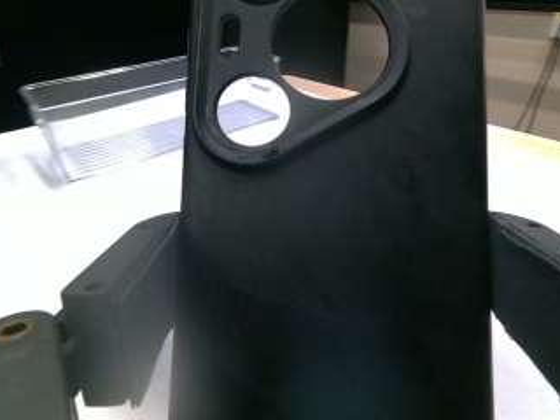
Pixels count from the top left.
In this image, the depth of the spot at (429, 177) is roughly 8.2cm.
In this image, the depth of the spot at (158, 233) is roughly 8.2cm.
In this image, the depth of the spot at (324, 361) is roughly 8.1cm.
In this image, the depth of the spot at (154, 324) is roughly 7.6cm.
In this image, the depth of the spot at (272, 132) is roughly 44.9cm.
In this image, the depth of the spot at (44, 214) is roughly 33.4cm.
